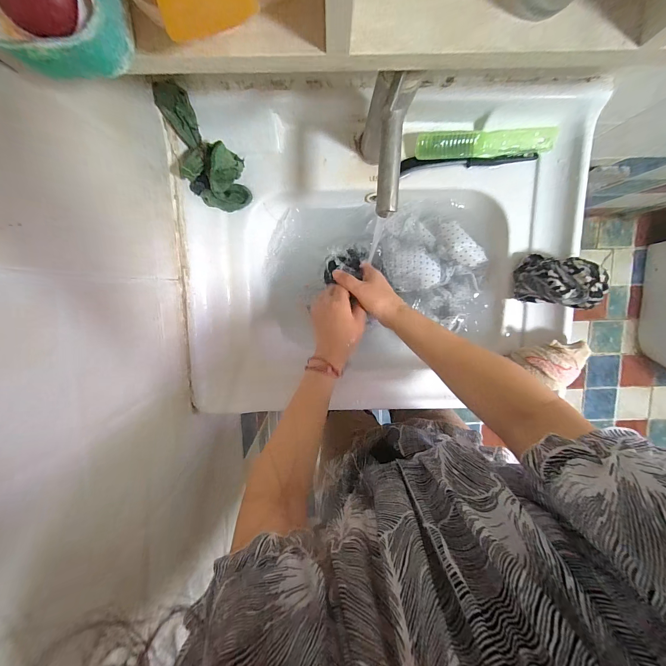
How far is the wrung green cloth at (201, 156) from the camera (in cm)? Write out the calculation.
Edge pixels: (152, 83), (250, 202)
Actual size ≈ 21.7 cm
Size in pixels = √((250 − 152)² + (202 − 83)²) = 154 px
Focal length ≈ 300 px
Depth = focal length × actual size / size in pixels = 300 × 21.7 / 154 = 42.3 cm
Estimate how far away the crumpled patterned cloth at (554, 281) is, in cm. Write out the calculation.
Edge pixels: (512, 274), (609, 287)
Actual size ≈ 14.5 cm
Size in pixels = √((609 − 512)² + (287 − 274)²) = 98 px
Depth = focal length × actual size / size in pixels = 300 × 14.5 / 98 = 44.4 cm
